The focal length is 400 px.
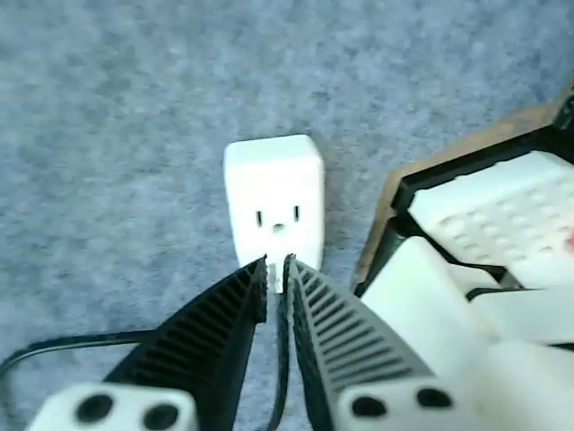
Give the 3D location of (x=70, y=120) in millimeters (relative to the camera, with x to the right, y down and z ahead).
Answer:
(-71, -32, 134)

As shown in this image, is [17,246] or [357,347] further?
[17,246]

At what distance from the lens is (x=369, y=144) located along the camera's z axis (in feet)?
0.484

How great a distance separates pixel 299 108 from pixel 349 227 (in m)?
0.052

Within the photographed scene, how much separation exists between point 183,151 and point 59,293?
8.0cm

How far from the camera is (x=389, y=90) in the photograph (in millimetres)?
139

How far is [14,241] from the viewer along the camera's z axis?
0.499 ft

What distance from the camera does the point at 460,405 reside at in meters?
0.074

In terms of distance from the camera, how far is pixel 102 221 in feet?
0.499

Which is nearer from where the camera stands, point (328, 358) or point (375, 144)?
point (328, 358)

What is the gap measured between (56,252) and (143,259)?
0.105 ft

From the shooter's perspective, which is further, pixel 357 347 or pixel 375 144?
pixel 375 144

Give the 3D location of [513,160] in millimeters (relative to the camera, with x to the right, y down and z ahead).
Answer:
(84, -21, 150)

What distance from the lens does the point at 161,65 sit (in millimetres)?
129

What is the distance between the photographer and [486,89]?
142 millimetres

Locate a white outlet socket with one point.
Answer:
[273,211]

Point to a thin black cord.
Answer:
(282, 360)

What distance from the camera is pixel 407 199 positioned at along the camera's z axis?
154mm
